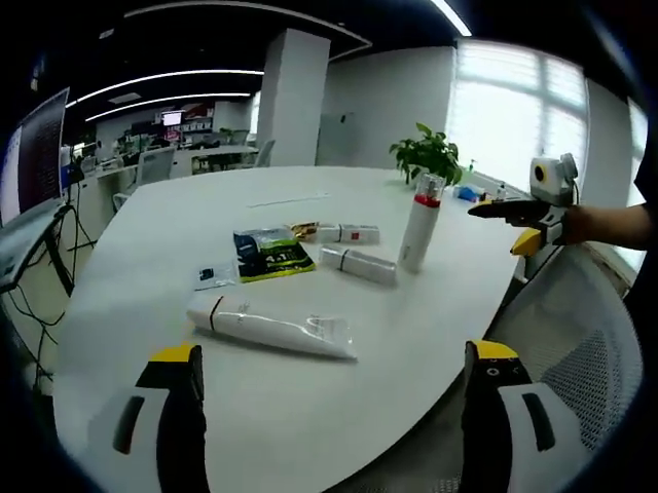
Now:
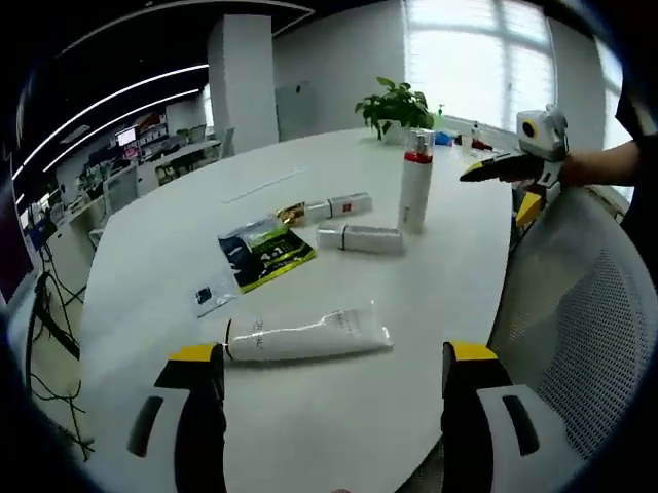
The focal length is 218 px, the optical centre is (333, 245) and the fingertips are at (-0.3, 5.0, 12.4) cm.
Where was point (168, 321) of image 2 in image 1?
[167, 286]
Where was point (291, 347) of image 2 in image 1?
[267, 334]
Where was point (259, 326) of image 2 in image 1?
[245, 308]
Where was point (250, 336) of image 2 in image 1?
[233, 314]
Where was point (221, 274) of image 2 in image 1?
[227, 263]
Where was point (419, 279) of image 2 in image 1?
[403, 312]
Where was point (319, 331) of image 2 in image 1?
[295, 328]
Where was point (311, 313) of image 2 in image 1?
[295, 313]
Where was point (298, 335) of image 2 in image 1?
[276, 326]
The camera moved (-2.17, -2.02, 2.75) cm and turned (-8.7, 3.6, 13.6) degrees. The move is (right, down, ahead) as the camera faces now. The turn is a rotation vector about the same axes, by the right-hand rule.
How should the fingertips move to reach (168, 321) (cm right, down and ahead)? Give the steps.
In image 1: (167, 286)
Lens distortion: large, but it has little effect on this depth
Without the rotation = (167, 286) rotated by (8.7, -3.6, -13.6) degrees = (161, 294)
Parallax in y = 294 - 321 = -27 px
Pixels from centre = 294 - 245 = 49 px
Depth = (focal length * move down - pixels from centre * move ahead) / parallax = (218 * (-2.02) - 49 * 2.75) / (-27) = (-440.36 - 134.75) / (-27) = -575.11 / (-27) = 21.3 cm
Right of the camera ≈ -21.8 cm
Down from the camera ≈ 10.1 cm
From the fingertips = (right, down, depth) - fingertips = (-21.8, 10.1, 21.3) - (-0.3, 5.0, 12.4) = (-21.5, 5.1, 8.9) cm
Would the fingertips close on that exact spot? no
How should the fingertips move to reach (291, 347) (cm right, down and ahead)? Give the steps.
In image 1: (267, 334)
Lens distortion: small
Without the rotation = (267, 334) rotated by (8.7, -3.6, -13.6) degrees = (274, 313)
Parallax in y = 313 - 347 = -34 px
Pixels from centre = 313 - 245 = 68 px
Depth = (focal length * move down - pixels from centre * move ahead) / parallax = (218 * (-2.02) - 68 * 2.75) / (-34) = (-440.36 - 187) / (-34) = -627.36 / (-34) = 18.5 cm
Right of the camera ≈ -3.9 cm
Down from the camera ≈ 9.6 cm
From the fingertips = (right, down, depth) - fingertips = (-3.9, 9.6, 18.5) - (-0.3, 5.0, 12.4) = (-3.6, 4.6, 6.1) cm
Would the fingertips close on that exact spot? no
